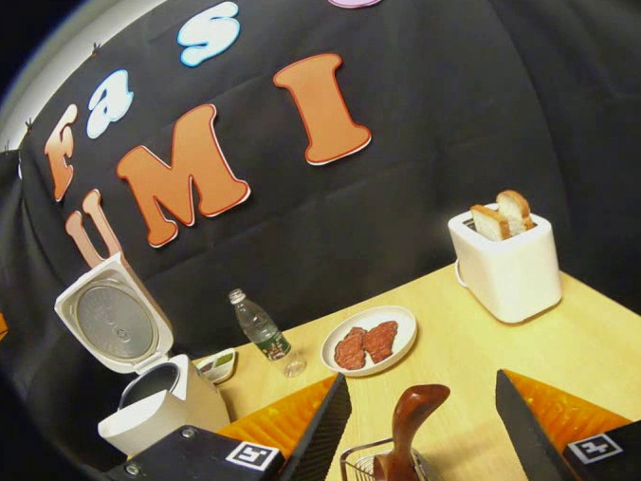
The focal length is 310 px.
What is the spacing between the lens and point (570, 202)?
60.4 cm

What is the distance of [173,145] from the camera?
712 mm

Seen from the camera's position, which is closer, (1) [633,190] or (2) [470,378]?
(2) [470,378]

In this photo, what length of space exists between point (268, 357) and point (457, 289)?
16.87 inches

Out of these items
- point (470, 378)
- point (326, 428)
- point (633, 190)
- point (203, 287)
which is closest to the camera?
point (326, 428)

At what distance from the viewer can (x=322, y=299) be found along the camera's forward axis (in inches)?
32.23

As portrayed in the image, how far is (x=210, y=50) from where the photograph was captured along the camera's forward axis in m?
0.634

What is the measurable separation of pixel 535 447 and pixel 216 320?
92.2 cm

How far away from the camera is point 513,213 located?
37.4cm

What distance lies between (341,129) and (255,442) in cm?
70.8

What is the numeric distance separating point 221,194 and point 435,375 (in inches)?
26.00

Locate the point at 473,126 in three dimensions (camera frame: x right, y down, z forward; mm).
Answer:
(361, -330, 633)

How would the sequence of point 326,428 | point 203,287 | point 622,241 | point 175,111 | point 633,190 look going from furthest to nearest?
point 203,287 → point 175,111 → point 622,241 → point 633,190 → point 326,428

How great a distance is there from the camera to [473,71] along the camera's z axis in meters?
0.586

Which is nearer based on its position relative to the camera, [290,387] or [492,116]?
[290,387]

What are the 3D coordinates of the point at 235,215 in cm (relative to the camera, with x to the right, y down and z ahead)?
(-22.4, -7.0, 76.5)

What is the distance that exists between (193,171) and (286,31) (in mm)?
466

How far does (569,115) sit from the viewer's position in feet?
1.604

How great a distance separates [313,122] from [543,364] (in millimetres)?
715

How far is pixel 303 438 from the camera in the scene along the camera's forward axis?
88 millimetres

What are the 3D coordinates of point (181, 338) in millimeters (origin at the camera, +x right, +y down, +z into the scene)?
(-503, 359, 913)

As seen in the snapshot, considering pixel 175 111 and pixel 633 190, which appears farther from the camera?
pixel 175 111

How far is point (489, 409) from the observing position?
274mm
